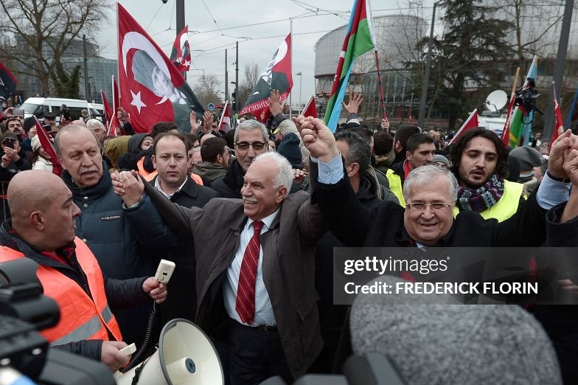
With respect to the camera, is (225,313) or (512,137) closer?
(225,313)

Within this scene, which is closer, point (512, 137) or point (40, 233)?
point (40, 233)

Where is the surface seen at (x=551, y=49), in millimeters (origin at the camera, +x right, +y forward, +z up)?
(16392, 29247, 8960)

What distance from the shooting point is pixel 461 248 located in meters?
2.12

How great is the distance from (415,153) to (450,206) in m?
2.36

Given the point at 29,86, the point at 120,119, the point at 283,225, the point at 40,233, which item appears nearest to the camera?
the point at 40,233

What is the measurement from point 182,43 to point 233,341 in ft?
21.8

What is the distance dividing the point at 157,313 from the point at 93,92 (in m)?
55.1

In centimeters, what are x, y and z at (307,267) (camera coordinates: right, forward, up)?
(11, 264, -44)

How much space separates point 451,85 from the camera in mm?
30739

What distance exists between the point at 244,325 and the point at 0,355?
6.58 ft

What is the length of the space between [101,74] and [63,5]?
24.1m

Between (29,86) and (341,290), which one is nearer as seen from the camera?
(341,290)

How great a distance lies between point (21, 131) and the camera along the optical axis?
8.53m

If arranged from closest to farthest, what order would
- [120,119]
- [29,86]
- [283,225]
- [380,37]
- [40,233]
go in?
[40,233] < [283,225] < [120,119] < [380,37] < [29,86]

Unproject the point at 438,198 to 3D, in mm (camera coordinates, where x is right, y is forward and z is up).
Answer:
(702, 2167, -26)

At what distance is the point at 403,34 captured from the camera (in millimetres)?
25694

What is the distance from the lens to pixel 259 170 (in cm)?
258

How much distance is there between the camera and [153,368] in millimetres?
2024

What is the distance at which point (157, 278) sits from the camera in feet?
7.36

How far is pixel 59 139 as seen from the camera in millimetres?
2816

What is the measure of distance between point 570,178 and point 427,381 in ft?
4.96

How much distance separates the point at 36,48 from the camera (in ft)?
89.0
